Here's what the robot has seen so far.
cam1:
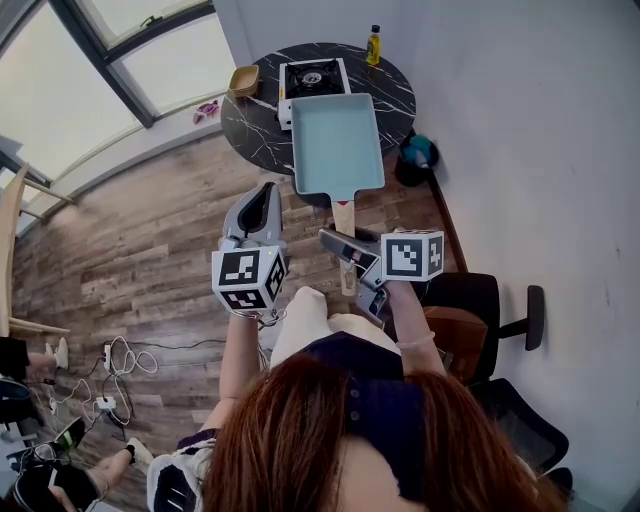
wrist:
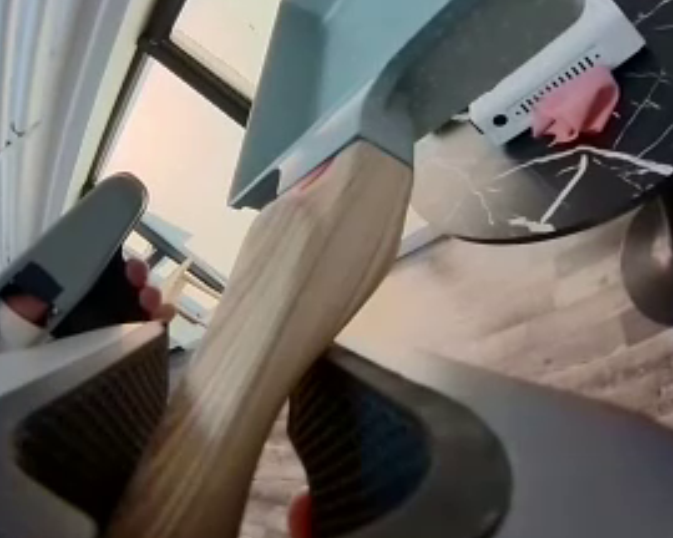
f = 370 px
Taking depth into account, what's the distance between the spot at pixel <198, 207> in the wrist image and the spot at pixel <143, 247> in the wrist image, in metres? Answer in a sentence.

The distance separating the spot at pixel <198, 207> in the wrist image and the spot at pixel <143, 247> in the wrist image is roughly 1.0 m.

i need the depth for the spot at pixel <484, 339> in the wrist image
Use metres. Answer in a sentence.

The spot at pixel <484, 339> in the wrist image lies at roughly 1.5 m from the camera.

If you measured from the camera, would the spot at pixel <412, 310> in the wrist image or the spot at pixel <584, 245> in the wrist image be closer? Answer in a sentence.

Of the spot at pixel <412, 310> in the wrist image and the spot at pixel <584, 245> in the wrist image, the one in front from the camera's view is the spot at pixel <584, 245> in the wrist image.

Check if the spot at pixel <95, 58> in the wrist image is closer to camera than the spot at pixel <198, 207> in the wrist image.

Yes.

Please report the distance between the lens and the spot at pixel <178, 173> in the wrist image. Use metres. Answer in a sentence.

Relative to the camera, the spot at pixel <178, 173> in the wrist image sits at a depth of 2.5 m.

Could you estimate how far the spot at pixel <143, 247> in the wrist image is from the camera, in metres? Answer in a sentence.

In camera coordinates, the spot at pixel <143, 247> in the wrist image has a depth of 3.3 m.

